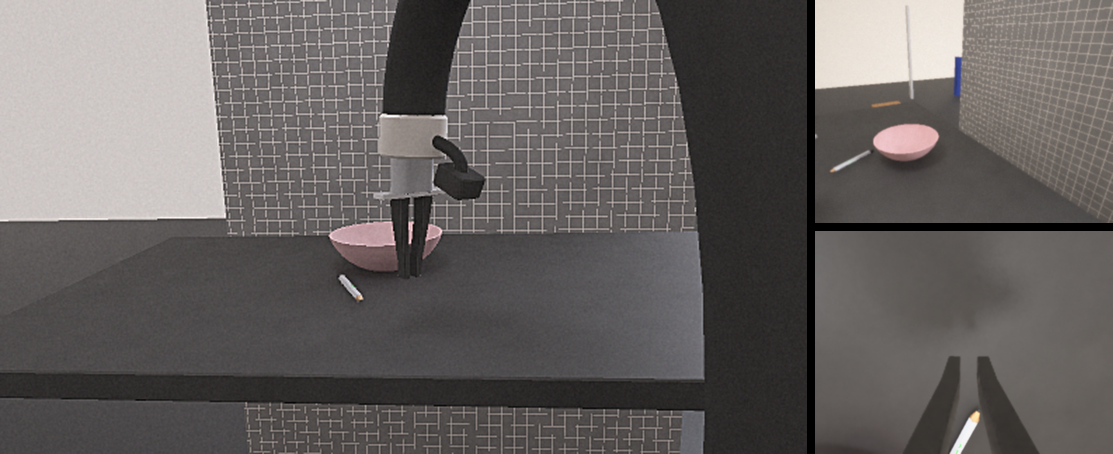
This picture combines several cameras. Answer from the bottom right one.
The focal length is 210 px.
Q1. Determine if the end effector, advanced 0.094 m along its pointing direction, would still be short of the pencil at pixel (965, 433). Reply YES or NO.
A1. NO

